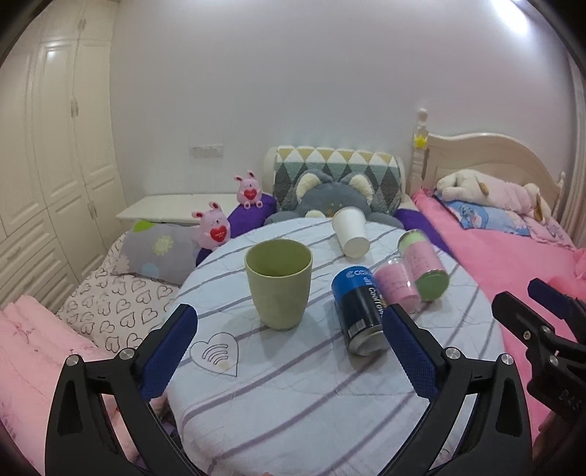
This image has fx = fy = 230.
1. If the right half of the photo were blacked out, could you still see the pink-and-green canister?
no
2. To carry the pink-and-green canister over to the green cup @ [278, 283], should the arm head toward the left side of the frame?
yes
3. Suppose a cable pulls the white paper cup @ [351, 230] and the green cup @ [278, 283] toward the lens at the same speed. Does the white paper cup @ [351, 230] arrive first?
no
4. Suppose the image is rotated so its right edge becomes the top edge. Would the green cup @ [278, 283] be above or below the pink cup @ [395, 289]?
below
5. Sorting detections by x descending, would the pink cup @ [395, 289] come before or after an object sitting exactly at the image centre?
before
